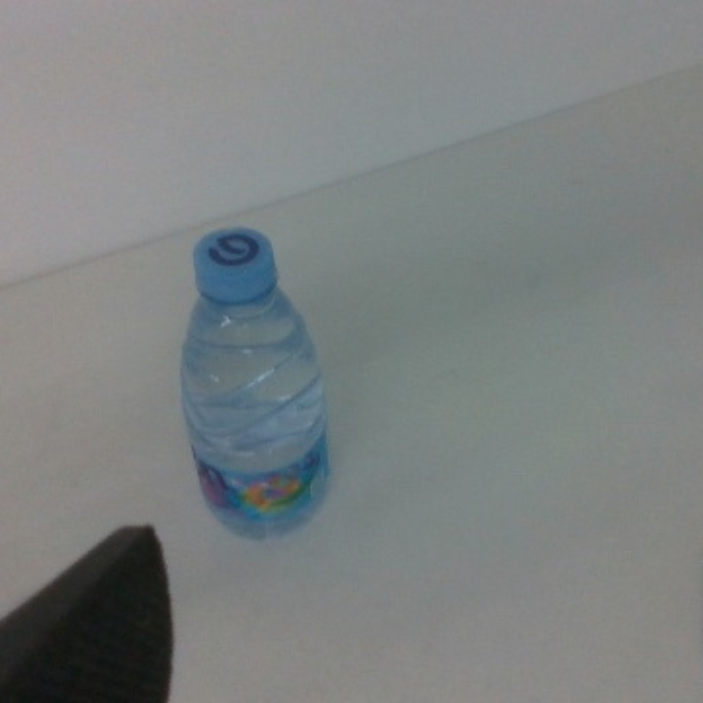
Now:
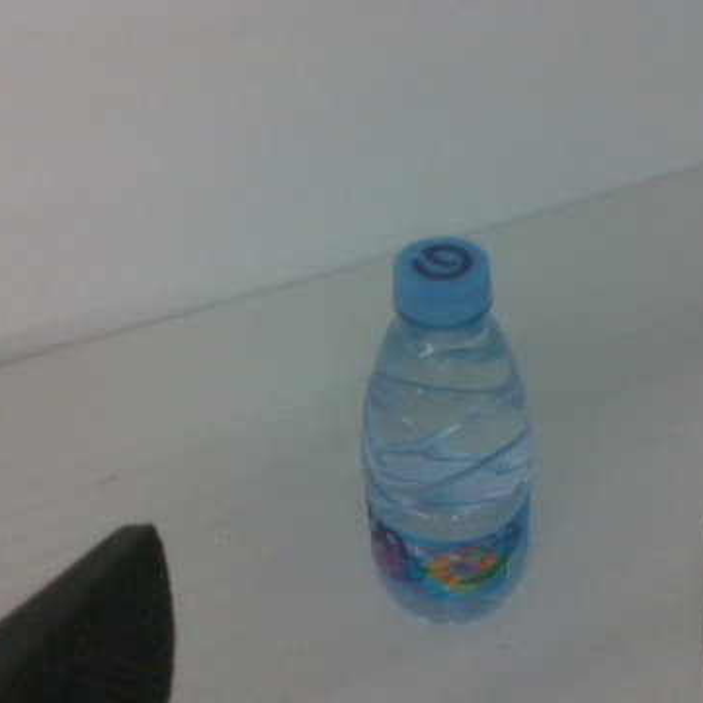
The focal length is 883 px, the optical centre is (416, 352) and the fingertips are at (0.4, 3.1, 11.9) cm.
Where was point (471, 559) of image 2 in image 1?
[279, 485]
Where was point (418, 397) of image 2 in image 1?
[222, 359]
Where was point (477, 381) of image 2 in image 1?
[271, 339]
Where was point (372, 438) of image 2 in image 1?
[188, 394]
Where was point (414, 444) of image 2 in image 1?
[223, 397]
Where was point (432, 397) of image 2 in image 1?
[234, 358]
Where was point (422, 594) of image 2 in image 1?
[244, 517]
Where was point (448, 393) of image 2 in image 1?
[247, 353]
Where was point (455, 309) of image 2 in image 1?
[247, 287]
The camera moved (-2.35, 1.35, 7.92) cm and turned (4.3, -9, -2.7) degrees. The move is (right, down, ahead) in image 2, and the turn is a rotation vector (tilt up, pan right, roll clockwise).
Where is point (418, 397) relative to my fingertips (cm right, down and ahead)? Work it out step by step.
In image 1: (222, 359)
Lens distortion: small
With the camera's turn undone = (222, 359) rotated by (-4.3, 9, 2.7) degrees = (362, 419)
Disparity in x = 362 - 418 = -56 px
Pixels from centre = 362 - 416 = -54 px
Depth = (focal length × move right - pixels from centre × move ahead) / disparity = (883 × (-2.35) - (-54) × 7.92) / (-56) = (-2075.05 - (-427.68)) / (-56) = -1647.37 / (-56) = 29.4 cm
Right of the camera = (x - centre x) × depth / focal length = (418 - 416) × 29.4 / 883 = 0.1 cm
Down from the camera = (y - centre y) × depth / focal length = (397 - 352) × 29.4 / 883 = 1.5 cm
From the fingertips = (right, down, depth) - fingertips = (0.1, 1.5, 29.4) - (0.4, 3.1, 11.9) = (-0.3, -1.6, 17.5) cm
Would closing now pinch that exact spot? no
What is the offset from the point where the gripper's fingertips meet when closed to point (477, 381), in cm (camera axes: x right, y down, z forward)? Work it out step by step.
In image 1: (271, 339)
Lens distortion: small
With the camera's turn undone = (271, 339) rotated by (-4.3, 9, 2.7) degrees = (410, 402)
Disparity in x = 410 - 477 = -67 px
Pixels from centre = 410 - 416 = -6 px
Depth = (focal length × move right - pixels from centre × move ahead) / disparity = (883 × (-2.35) - (-6) × 7.92) / (-67) = (-2075.05 - (-47.52)) / (-67) = -2027.53 / (-67) = 30.3 cm
Right of the camera = (x - centre x) × depth / focal length = (477 - 416) × 30.3 / 883 = 2.1 cm
Down from the camera = (y - centre y) × depth / focal length = (381 - 352) × 30.3 / 883 = 1.0 cm
From the fingertips = (right, down, depth) - fingertips = (2.1, 1.0, 30.3) - (0.4, 3.1, 11.9) = (1.7, -2.1, 18.4) cm
Would closing now pinch that exact spot? no
